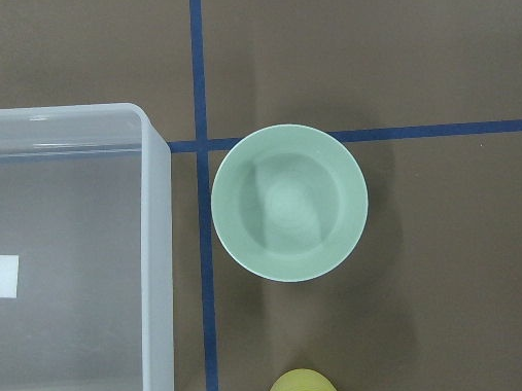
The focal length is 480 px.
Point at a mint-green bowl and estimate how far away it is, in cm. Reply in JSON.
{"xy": [290, 189], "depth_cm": 40.8}
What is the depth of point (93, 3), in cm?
42.9
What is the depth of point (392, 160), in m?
0.413
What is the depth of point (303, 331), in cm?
39.6
